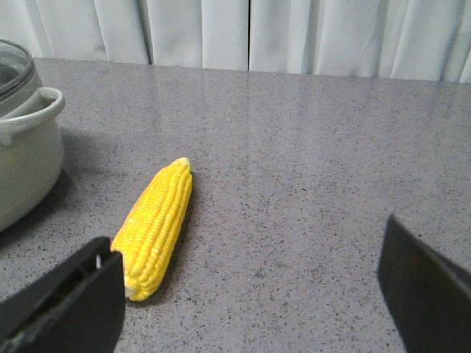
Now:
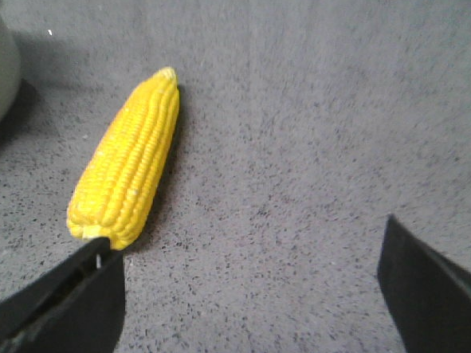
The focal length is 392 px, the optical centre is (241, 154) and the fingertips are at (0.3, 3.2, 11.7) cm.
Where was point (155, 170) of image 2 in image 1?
[173, 235]
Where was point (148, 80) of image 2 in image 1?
[168, 166]
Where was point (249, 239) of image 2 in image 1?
[247, 296]
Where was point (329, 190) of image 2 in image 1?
[314, 258]
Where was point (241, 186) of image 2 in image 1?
[242, 253]
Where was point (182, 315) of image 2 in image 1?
out of view
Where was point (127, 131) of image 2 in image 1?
[152, 203]
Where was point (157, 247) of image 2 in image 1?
[170, 301]
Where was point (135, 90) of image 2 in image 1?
[158, 173]
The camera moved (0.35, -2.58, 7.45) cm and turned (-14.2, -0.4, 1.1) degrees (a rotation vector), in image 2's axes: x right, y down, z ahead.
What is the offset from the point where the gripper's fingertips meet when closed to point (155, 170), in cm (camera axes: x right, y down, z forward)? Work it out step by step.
In image 1: (173, 235)
Lens distortion: small
Without the rotation = (173, 235) rotated by (14.2, 0.4, -1.1) degrees = (178, 138)
Parallax in y = 138 - 170 = -32 px
Pixels from centre = 138 - 154 = -16 px
Depth = (focal length · move down - pixels from centre · move ahead) / parallax = (392 · (-2.58) - (-16) · 7.45) / (-32) = (-1011.36 - (-119.2)) / (-32) = -892.16 / (-32) = 27.9 cm
Right of the camera = (x - centre x) · depth / focal length = (155 - 241) · 27.9 / 392 = -6.1 cm
Down from the camera = (y - centre y) · depth / focal length = (170 - 154) · 27.9 / 392 = 1.1 cm
From the fingertips = (right, down, depth) - fingertips = (-6.1, 1.1, 27.9) - (0.3, 3.2, 11.7) = (-6.4, -2.1, 16.2) cm
Would the fingertips close on that exact spot? no
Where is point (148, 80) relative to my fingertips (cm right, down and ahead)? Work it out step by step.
In image 1: (168, 166)
Lens distortion: small
Without the rotation = (168, 166) rotated by (14.2, 0.4, -1.1) degrees = (168, 69)
Parallax in x = 168 - 148 = 20 px
Pixels from centre = 168 - 241 = -73 px
Depth = (focal length · move right - pixels from centre · move ahead) / parallax = (392 · 0.35 - (-73) · 7.45) / 20 = (137.2 - (-543.85)) / 20 = 681.05 / 20 = 34.1 cm
Right of the camera = (x - centre x) · depth / focal length = (148 - 241) · 34.1 / 392 = -8.1 cm
Down from the camera = (y - centre y) · depth / focal length = (80 - 154) · 34.1 / 392 = -6.4 cm
From the fingertips = (right, down, depth) - fingertips = (-8.1, -6.4, 34.1) - (0.3, 3.2, 11.7) = (-8.4, -9.6, 22.4) cm
Would the fingertips close on that exact spot? no
